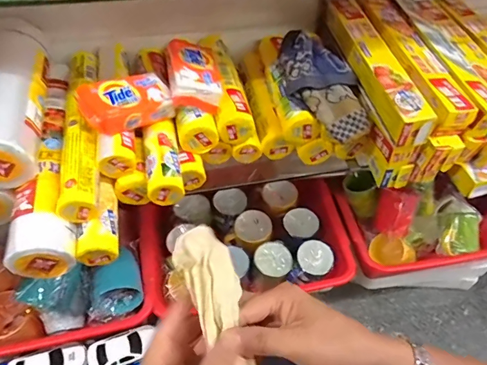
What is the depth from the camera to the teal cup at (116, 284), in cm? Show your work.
Opposite edges: (121, 247), (120, 317)
True size across the line of sight ≈ 13.6 cm
Size in the image = √((121 - 120)² + (317 - 247)²) = 70 px
Focal length ≈ 390 px
Depth = focal length × true size / size in the image = 390 × 13.6 / 70 = 75.8 cm
